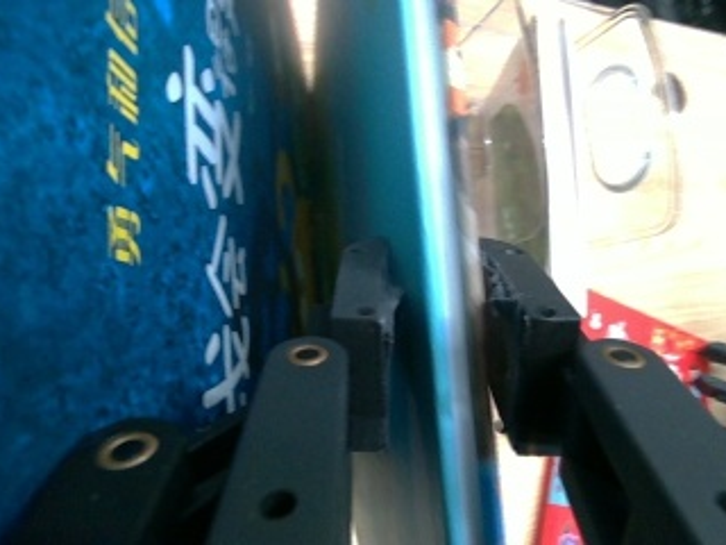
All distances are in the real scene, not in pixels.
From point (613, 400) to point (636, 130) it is 11.6 inches.
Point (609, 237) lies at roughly 12.6 inches from the camera.
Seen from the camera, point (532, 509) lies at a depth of 14.7 inches.
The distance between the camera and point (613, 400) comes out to 2.4 inches.
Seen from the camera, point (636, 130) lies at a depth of 11.8 inches.
